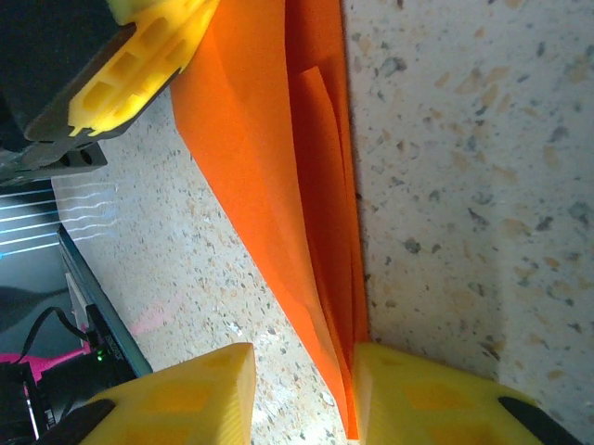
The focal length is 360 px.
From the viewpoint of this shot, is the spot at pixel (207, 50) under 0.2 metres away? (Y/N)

Y

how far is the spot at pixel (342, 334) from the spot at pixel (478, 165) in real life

They're about 0.05 metres apart.

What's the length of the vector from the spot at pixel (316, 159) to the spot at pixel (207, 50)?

That's roughly 0.06 metres.

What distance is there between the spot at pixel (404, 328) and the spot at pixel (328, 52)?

They're about 0.06 metres apart.

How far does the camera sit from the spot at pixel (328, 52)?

Maybe 0.08 metres.

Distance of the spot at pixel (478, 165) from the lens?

Depth: 0.06 metres.

